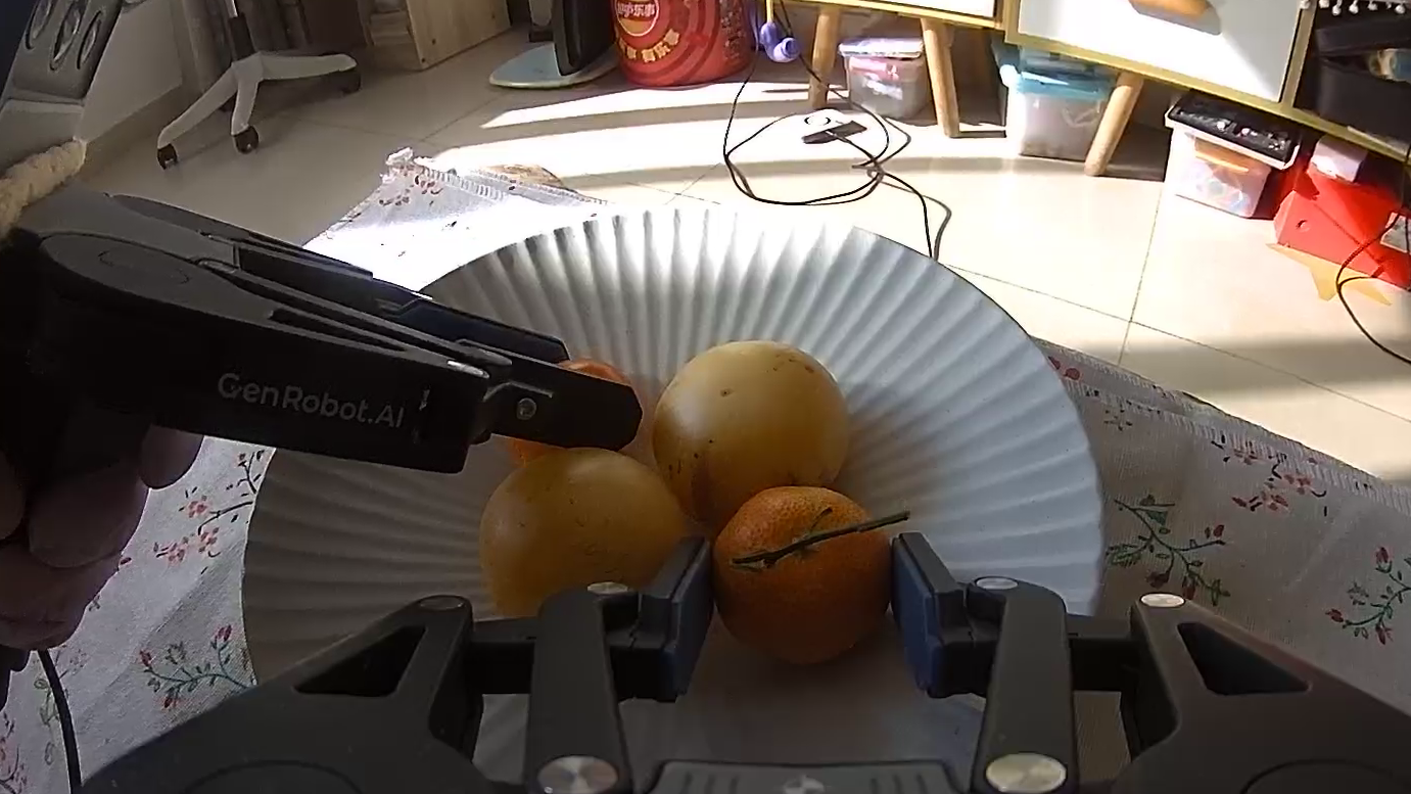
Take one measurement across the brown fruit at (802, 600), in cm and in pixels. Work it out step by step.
Physical size ≈ 3.3 cm
Endpoints: (802, 487), (802, 663)
Apparent size = 663 - 487 = 176 px
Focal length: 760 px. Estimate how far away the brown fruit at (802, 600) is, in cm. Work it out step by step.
Distance from the camera = focal length · physical size / apparent size = 760 · 3.3 / 176 = 14.2 cm
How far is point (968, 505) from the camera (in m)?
0.170
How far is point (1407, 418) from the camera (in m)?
0.624
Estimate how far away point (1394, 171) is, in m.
0.719
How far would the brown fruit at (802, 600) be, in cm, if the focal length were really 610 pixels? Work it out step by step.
Distance from the camera = focal length · physical size / apparent size = 610 · 3.3 / 176 = 11.4 cm
